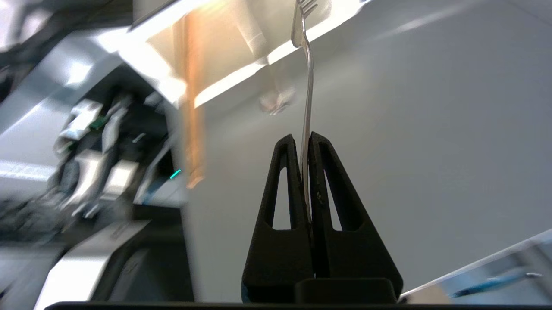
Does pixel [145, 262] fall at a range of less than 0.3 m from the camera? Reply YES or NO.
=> NO.
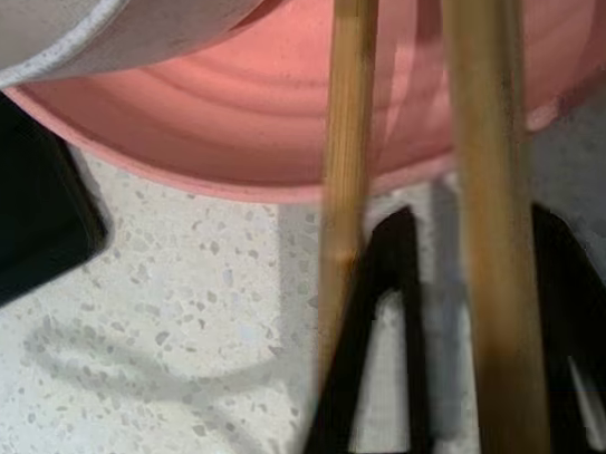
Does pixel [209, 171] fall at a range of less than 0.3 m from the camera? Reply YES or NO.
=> YES.
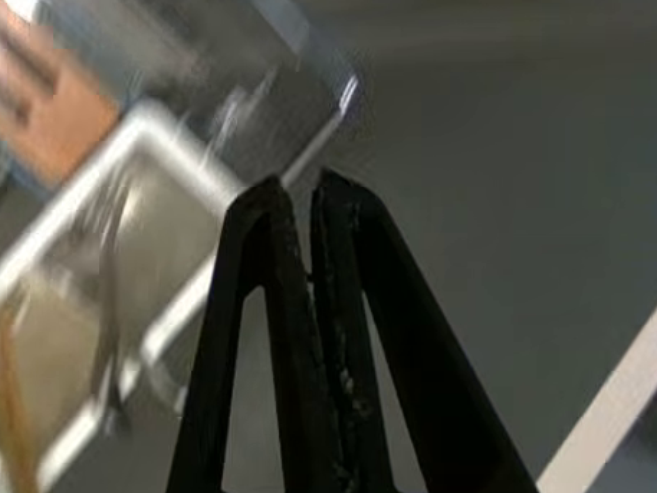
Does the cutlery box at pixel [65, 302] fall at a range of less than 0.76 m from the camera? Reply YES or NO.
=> YES.
